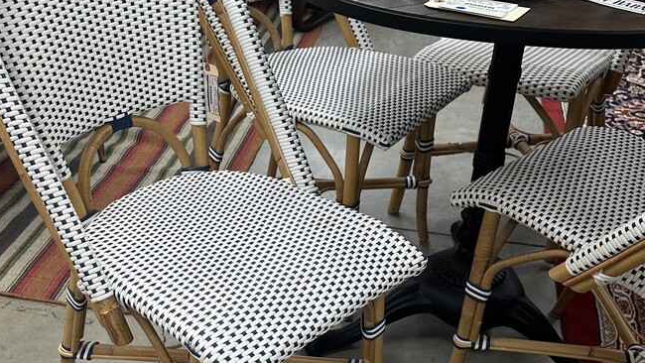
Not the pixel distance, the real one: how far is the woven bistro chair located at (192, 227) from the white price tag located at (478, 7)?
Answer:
Approx. 0.48 m.
